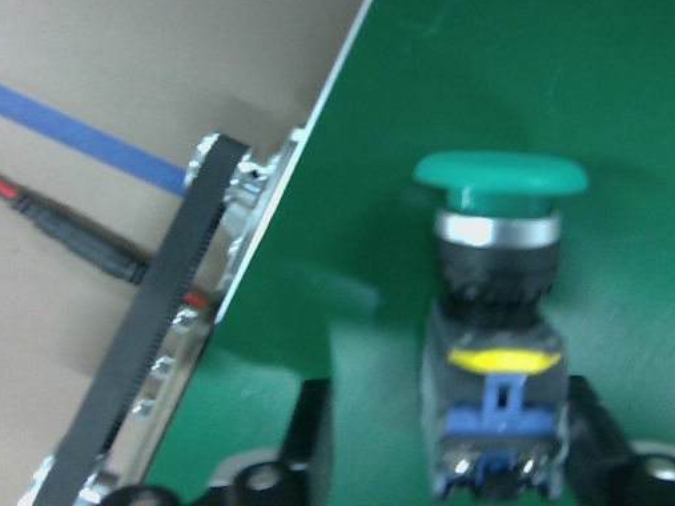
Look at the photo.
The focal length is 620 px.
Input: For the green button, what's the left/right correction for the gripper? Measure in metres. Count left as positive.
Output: -0.010
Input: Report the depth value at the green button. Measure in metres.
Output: 0.146
